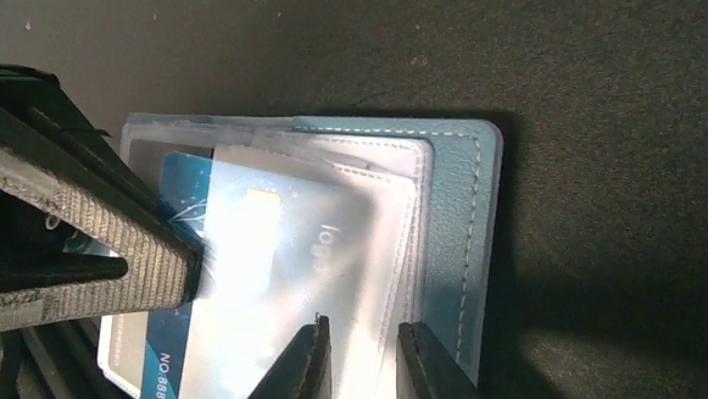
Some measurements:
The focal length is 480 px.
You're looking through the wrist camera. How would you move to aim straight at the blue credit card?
1.8 cm left and 1.1 cm up.

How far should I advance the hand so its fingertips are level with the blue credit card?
Around 2.4 cm forward.

